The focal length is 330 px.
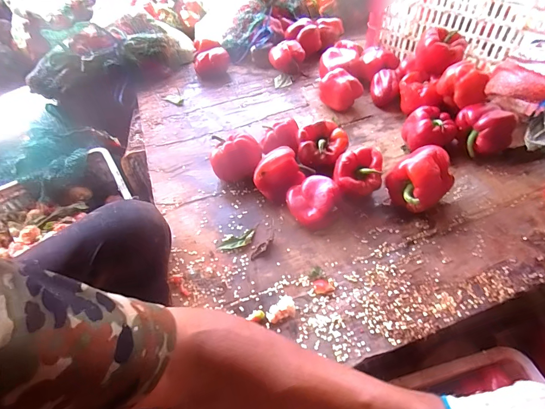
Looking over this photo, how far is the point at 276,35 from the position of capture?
993 millimetres

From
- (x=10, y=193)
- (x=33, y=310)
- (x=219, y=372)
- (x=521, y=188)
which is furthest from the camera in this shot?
(x=10, y=193)

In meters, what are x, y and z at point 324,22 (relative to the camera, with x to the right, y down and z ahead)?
(0.163, -0.575, 1.034)

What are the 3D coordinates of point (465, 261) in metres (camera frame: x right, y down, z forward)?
(0.309, 0.092, 0.529)

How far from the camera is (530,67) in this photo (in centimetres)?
52.1

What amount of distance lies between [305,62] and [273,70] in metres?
0.12

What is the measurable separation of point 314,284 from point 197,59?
0.77 meters

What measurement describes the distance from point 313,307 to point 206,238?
0.22m

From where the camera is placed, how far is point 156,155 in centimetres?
74.4

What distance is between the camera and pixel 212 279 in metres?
0.53

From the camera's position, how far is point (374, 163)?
57.7 cm

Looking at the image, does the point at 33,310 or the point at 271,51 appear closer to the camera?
the point at 33,310

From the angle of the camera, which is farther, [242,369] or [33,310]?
[242,369]

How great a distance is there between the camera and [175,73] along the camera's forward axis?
3.369ft

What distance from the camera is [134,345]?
0.759ft

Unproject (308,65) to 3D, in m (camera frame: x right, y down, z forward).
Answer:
(0.109, -0.428, 1.011)

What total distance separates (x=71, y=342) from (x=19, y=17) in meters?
1.63

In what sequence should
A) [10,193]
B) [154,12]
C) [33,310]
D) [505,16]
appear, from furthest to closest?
[154,12], [10,193], [505,16], [33,310]

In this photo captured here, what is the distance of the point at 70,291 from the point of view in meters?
0.23

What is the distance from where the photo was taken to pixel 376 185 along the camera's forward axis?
579mm

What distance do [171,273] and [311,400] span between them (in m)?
0.33

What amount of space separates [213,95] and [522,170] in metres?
0.74

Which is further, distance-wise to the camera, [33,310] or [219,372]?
[219,372]
